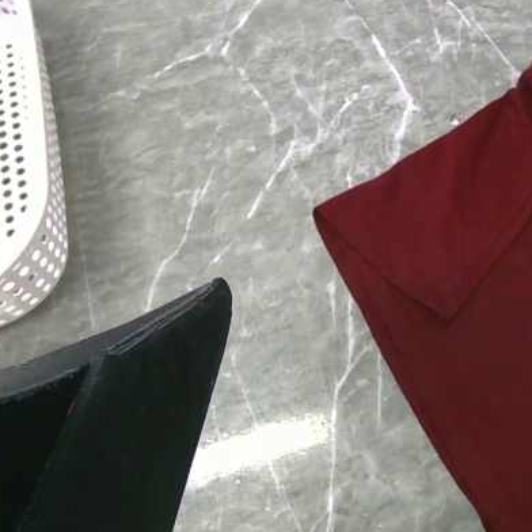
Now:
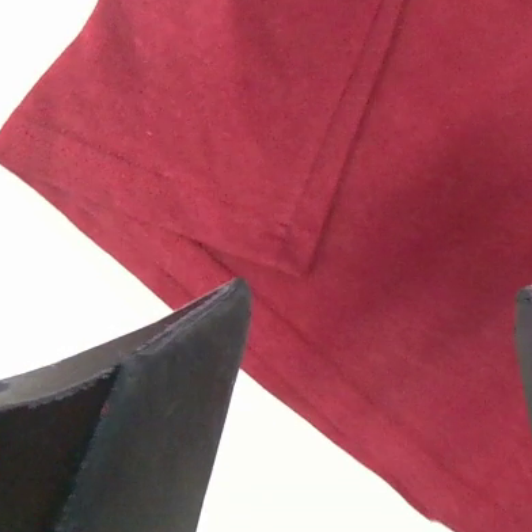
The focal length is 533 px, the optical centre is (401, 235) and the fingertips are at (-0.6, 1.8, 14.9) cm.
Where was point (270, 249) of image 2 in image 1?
[432, 303]
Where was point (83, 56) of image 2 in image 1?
[375, 185]
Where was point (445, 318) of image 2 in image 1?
[523, 378]
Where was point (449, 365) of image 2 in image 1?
[517, 412]
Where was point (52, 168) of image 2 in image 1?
[340, 225]
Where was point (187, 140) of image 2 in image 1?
[407, 237]
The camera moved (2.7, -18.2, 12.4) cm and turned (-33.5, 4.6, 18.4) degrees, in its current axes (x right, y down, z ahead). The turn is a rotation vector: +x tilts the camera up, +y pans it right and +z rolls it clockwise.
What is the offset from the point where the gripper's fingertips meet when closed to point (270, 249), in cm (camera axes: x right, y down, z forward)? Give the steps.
In image 1: (432, 303)
Lens distortion: small
With the camera's turn undone = (432, 303) rotated by (33.5, -4.6, -18.4) degrees = (357, -29)
Shift in y = -29 − 249 = -278 px
Pixels from centre = -29 − 235 = -264 px
Depth = (focal length × move down − pixels from centre × move ahead) / shift = (533 × (-18.2) − (-264) × 12.4) / (-278) = (-9700.6 − (-3273.6)) / (-278) = -6427 / (-278) = 23.1 cm
Right of the camera = (x − centre x) × depth / focal length = (270 − 401) × 23.1 / 533 = -5.7 cm
Down from the camera = (y − centre y) × depth / focal length = (249 − 235) × 23.1 / 533 = 0.6 cm
From the fingertips = (right, down, depth) − fingertips = (-5.7, 0.6, 23.1) − (-0.6, 1.8, 14.9) = (-5.1, -1.2, 8.2) cm
Between the fingers? no
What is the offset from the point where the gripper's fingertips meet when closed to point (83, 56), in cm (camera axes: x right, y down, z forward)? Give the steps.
In image 1: (375, 185)
Lens distortion: small
With the camera's turn undone = (375, 185) rotated by (33.5, -4.6, -18.4) degrees = (239, -166)
Shift in y = -166 − 56 = -222 px
Pixels from centre = -166 − 235 = -401 px
Depth = (focal length × move down − pixels from centre × move ahead) / shift = (533 × (-18.2) − (-401) × 12.4) / (-222) = (-9700.6 − (-4972.4)) / (-222) = -4728.2 / (-222) = 21.3 cm
Right of the camera ≈ -12.9 cm
Down from the camera ≈ -7.3 cm
From the fingertips = (right, down, depth) − fingertips = (-12.9, -7.3, 21.3) − (-0.6, 1.8, 14.9) = (-12.3, -9.1, 6.4) cm
Between the fingers? no
